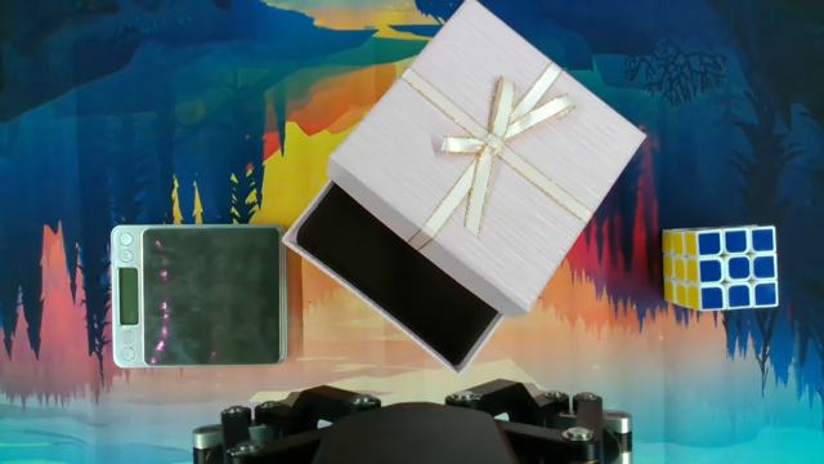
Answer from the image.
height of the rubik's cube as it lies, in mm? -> As it sits, the rubik's cube is 55 millimeters tall.
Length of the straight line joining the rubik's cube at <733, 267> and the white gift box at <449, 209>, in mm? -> The segment joining the rubik's cube at <733, 267> and the white gift box at <449, 209> has a length of 202 millimeters.
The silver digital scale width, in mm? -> The width across the silver digital scale works out to 129 millimeters.
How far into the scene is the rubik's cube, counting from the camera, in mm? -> Seen from the camera, the rubik's cube lies at a depth of 394 millimeters.
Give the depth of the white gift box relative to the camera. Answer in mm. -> The white gift box appears at a camera distance of 350 millimeters.
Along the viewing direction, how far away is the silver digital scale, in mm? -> From the lens, the silver digital scale is about 429 millimeters away.
